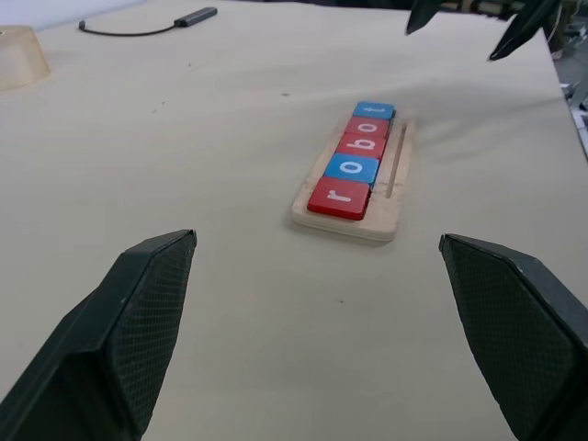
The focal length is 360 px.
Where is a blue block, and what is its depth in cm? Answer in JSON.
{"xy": [360, 169], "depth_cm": 25.7}
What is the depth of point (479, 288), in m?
0.084
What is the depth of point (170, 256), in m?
0.082
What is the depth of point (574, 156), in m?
0.295
